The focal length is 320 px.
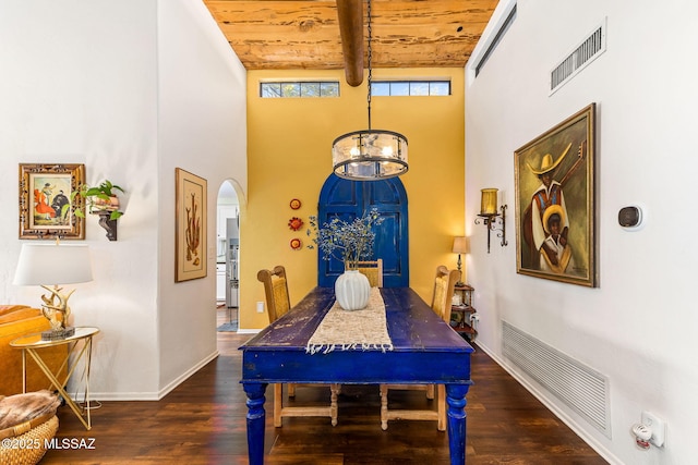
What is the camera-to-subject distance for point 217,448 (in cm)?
199

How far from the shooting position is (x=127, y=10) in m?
2.60

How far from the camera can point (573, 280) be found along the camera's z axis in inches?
82.0

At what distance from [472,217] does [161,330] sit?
12.1 feet

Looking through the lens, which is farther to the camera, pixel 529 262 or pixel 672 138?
pixel 529 262

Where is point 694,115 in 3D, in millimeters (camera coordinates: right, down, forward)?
(1474, -498, 1351)

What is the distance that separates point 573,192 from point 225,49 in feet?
13.0

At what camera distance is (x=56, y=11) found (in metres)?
2.58

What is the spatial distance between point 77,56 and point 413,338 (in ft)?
11.1

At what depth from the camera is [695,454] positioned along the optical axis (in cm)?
135

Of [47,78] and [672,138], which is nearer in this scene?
[672,138]

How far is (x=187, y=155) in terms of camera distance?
304cm

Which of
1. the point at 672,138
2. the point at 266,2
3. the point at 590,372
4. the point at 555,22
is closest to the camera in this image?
the point at 672,138

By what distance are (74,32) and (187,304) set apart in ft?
8.13

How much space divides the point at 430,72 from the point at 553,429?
4.31 meters

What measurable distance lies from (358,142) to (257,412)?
165 centimetres

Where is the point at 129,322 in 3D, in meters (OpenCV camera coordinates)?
(-1.81, 0.74, 2.60)

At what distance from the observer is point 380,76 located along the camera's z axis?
453cm

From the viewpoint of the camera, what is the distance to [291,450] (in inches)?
76.7

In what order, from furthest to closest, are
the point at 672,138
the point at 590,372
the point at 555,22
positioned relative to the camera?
1. the point at 555,22
2. the point at 590,372
3. the point at 672,138

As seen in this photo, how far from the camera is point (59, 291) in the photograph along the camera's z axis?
239cm

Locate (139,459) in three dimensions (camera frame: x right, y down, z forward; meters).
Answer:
(-1.25, 1.35, 1.88)

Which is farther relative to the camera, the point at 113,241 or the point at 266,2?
the point at 266,2
